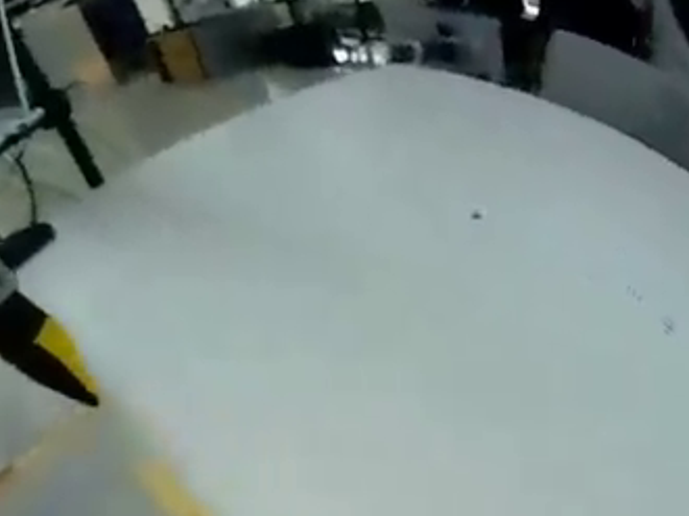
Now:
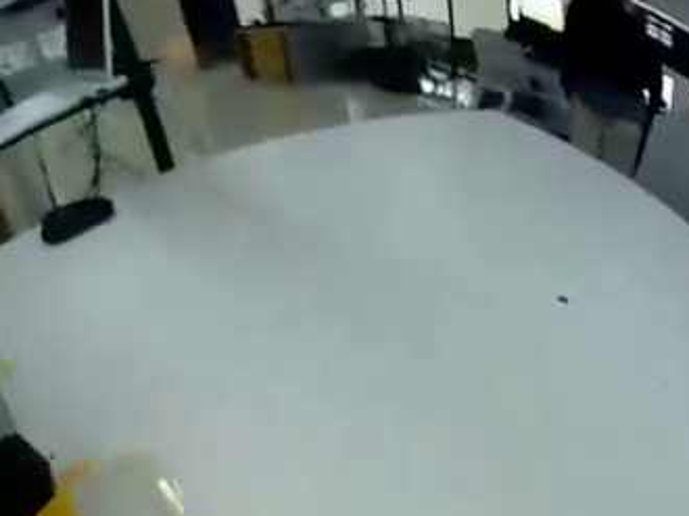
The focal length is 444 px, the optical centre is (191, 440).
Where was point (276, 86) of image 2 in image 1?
[193, 85]
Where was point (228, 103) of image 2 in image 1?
[149, 111]
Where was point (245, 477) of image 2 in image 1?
[217, 432]
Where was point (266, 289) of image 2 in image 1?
[207, 269]
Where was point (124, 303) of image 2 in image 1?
[82, 311]
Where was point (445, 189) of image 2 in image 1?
[361, 144]
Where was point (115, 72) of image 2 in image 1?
[31, 106]
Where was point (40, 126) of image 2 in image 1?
out of view
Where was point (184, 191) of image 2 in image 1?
[118, 200]
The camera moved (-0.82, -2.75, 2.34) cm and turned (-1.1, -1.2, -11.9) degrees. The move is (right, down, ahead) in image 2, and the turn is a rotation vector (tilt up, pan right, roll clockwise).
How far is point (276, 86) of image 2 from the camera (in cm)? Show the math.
In image 1: (193, 85)
Lens distortion: too large to triangulate
Depth by eye ≈ 330.6 cm
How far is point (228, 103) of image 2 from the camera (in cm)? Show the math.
In image 1: (149, 111)
Lens distortion: too large to triangulate
Depth by eye ≈ 307.3 cm
